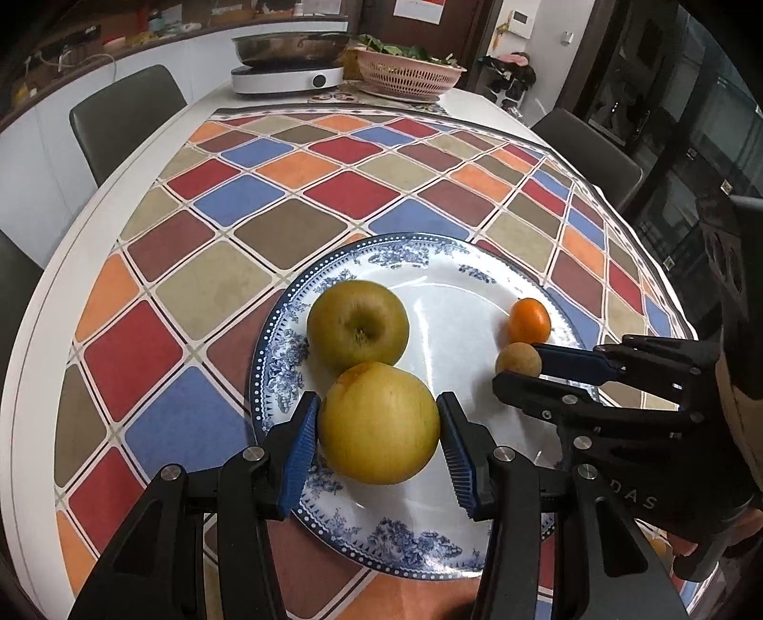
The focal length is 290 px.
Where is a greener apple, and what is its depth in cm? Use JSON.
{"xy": [355, 325], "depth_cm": 12.8}
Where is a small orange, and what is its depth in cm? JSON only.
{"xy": [528, 321], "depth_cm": 16.8}
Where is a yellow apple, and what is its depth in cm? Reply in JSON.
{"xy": [379, 429], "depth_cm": 9.1}
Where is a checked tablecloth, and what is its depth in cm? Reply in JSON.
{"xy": [267, 201], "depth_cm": 23.2}
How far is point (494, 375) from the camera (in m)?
0.169
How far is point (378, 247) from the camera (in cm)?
19.8
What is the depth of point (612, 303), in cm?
24.1
